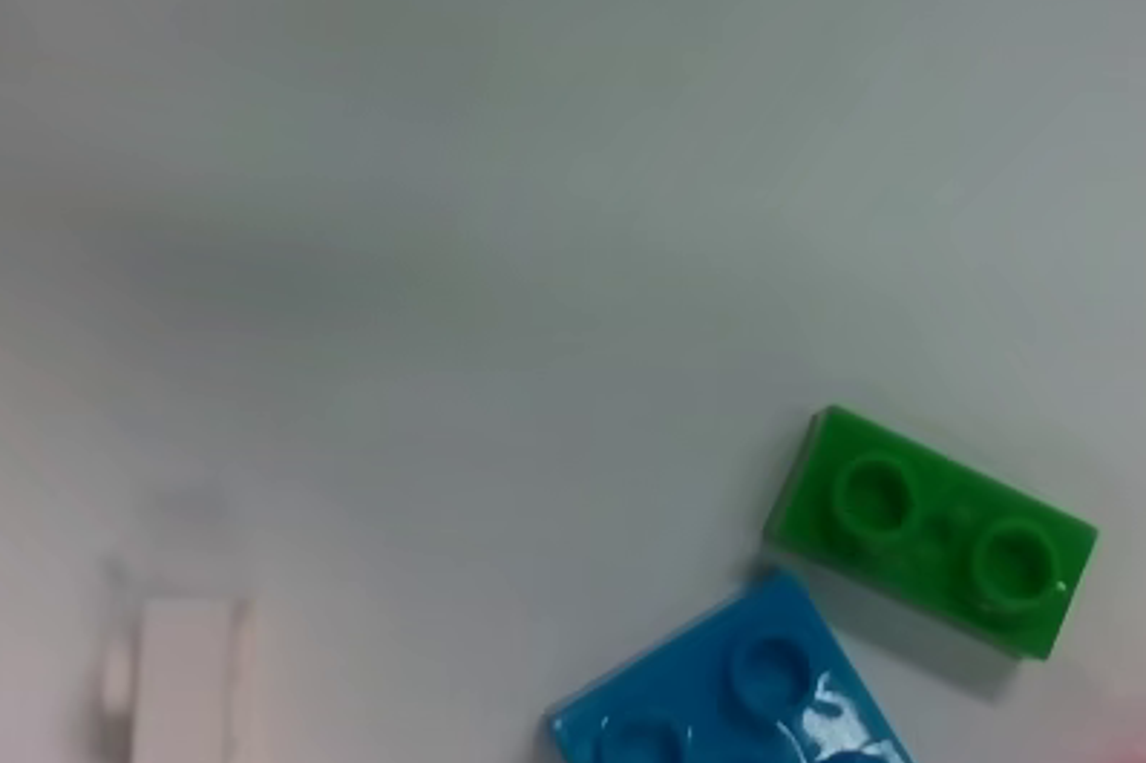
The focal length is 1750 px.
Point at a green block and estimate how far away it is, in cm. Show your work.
Location: (873, 508)
Opposite edges: (795, 469), (1069, 596)
Apparent size = sqrt((1069 - 795)^2 + (596 - 469)^2) = 302 px
Actual size: about 3.1 cm
Depth = focal length * actual size / apparent size = 1750 * 3.1 / 302 = 18.0 cm
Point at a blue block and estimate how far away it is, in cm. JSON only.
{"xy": [735, 752], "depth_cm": 18.2}
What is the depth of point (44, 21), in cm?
20.8
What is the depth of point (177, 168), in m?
0.204
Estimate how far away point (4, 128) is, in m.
0.205
